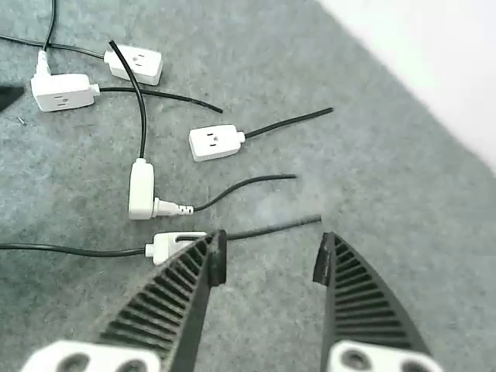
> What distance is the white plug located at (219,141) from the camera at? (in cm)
35.9
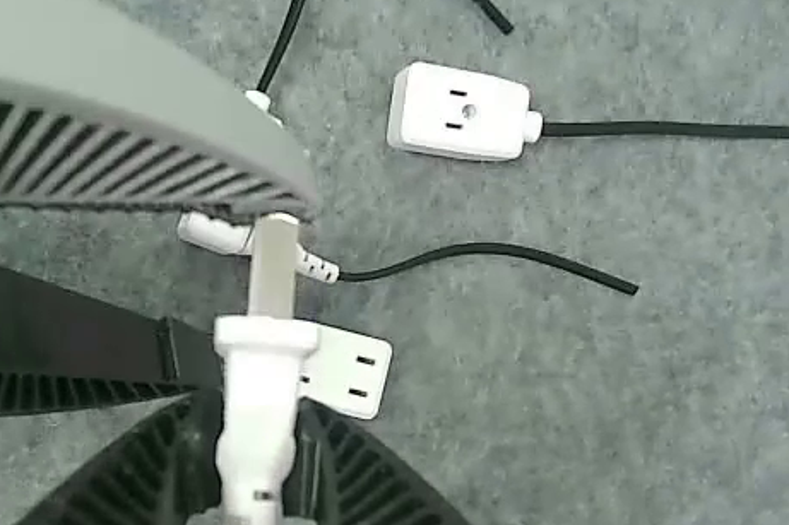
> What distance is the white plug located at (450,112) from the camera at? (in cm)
28.5
